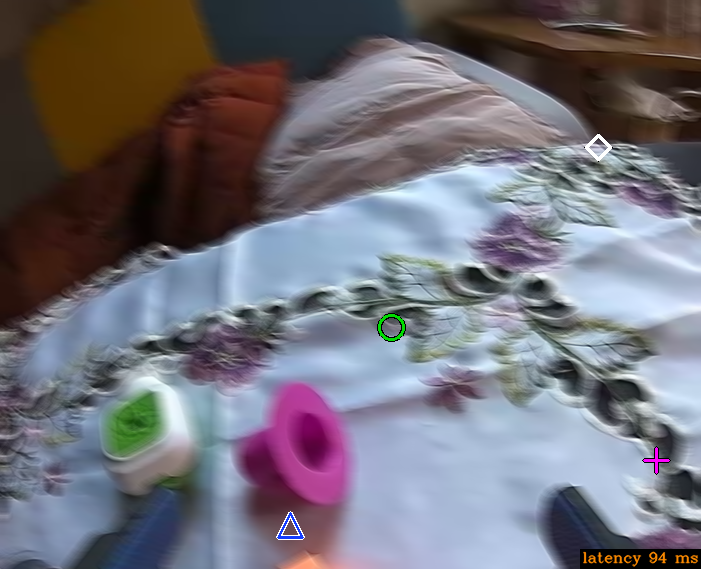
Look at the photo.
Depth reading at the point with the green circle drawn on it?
252 mm
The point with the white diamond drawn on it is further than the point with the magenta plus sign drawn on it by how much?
216 mm
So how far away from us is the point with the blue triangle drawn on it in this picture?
177 mm
